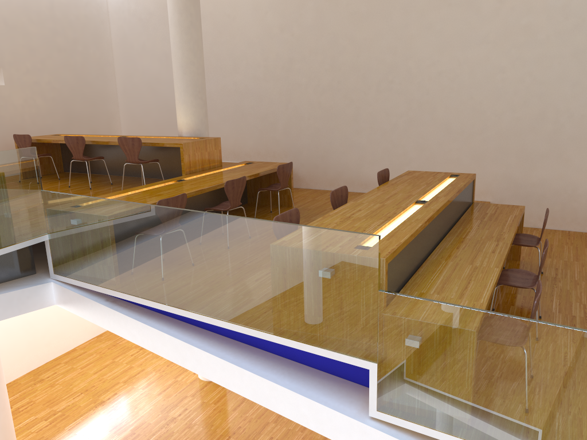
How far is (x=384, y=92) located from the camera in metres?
7.31

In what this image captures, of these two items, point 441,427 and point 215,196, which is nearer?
point 441,427

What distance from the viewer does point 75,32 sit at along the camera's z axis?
28.9ft

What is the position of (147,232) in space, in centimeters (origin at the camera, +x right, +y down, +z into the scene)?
(-109, 10, 379)

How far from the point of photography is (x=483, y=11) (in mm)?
6470

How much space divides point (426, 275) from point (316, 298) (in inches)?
34.6

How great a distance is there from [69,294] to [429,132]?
5075 mm

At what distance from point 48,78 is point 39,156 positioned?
1906 millimetres

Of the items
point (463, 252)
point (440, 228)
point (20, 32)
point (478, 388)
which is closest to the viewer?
point (478, 388)

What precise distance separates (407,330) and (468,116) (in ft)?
15.9

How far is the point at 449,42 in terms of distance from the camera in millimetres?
6747

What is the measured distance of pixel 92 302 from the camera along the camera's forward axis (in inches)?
170

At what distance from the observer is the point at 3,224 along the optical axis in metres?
4.13

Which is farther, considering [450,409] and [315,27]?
[315,27]

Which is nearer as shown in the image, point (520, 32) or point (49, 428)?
point (520, 32)

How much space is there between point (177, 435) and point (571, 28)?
23.2 feet

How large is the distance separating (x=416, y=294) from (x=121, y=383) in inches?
255

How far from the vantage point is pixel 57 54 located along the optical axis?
8.51 meters

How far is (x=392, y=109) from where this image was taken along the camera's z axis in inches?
288

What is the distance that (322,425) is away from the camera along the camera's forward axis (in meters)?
3.21

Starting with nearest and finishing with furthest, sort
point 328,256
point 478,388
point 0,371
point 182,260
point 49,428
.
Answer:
point 478,388 → point 328,256 → point 182,260 → point 0,371 → point 49,428

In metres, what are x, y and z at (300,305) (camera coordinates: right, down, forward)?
(0.04, 0.53, 3.16)

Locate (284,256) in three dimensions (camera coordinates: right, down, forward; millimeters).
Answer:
(-55, 229, 3143)
